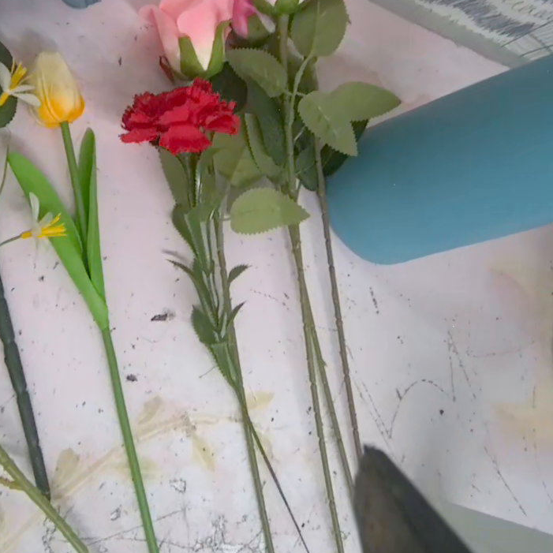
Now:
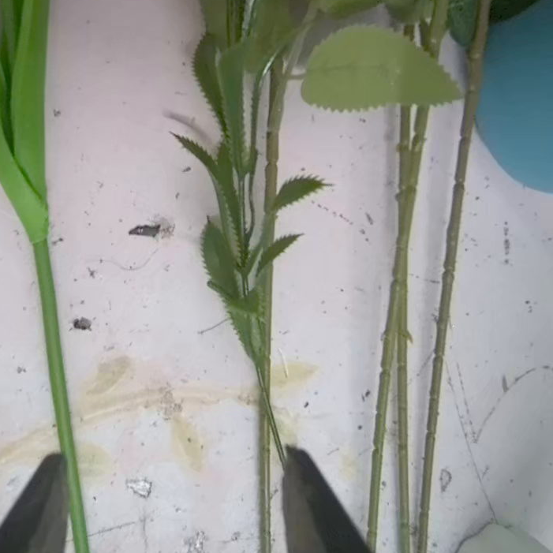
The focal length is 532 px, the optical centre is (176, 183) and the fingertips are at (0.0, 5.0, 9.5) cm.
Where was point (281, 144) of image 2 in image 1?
[226, 256]
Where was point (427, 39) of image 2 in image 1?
[289, 190]
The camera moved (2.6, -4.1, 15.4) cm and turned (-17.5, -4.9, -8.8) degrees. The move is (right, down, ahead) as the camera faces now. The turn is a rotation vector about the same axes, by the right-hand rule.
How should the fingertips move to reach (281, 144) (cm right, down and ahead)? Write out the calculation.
In image 1: (226, 256)
Lens distortion: small, but non-square pixels can throw off triangulation
Depth by eye ≈ 20.8 cm
Right of the camera = (x - centre x) * depth / focal length = (281 - 176) * 20.8 / 532 = 4.1 cm
Down from the camera = (y - centre y) * depth / focal length = (144 - 183) * 20.8 / 532 = -1.5 cm
From the fingertips = (right, down, depth) - fingertips = (4.1, -1.5, 20.8) - (0.0, 5.0, 9.5) = (4.1, -6.5, 11.3) cm
Would the fingertips close on that exact spot? no
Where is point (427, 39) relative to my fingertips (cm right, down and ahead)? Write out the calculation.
In image 1: (289, 190)
Lens distortion: small
With the camera's turn undone = (289, 190) rotated by (17.5, 4.9, 8.8) degrees = (354, 44)
Shift in x = 354 - 427 = -73 px
Pixels from centre = 354 - 176 = 178 px
Depth = (focal length * move right - pixels from centre * move ahead) / shift = (532 * 2.6 - 178 * 15.4) / (-73) = (1383.2 - 2741.2) / (-73) = -1358 / (-73) = 18.6 cm
Right of the camera ≈ 8.8 cm
Down from the camera ≈ -4.7 cm
From the fingertips = (right, down, depth) - fingertips = (8.8, -4.7, 18.6) - (0.0, 5.0, 9.5) = (8.8, -9.7, 9.1) cm
Would the fingertips close on that exact spot? no
